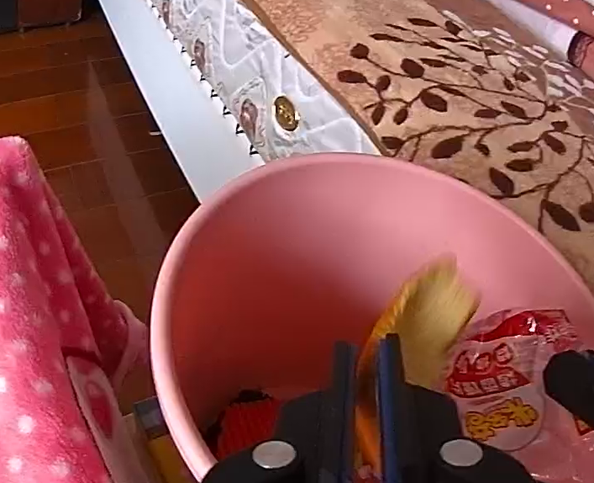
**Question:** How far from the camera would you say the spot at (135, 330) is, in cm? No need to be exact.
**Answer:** 39 cm

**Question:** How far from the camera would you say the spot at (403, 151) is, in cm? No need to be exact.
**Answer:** 39 cm

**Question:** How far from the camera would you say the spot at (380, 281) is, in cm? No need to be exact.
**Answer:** 33 cm

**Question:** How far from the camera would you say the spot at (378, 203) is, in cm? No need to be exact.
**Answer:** 30 cm

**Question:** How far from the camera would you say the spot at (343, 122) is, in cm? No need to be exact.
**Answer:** 46 cm

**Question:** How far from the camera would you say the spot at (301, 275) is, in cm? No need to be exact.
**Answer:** 31 cm

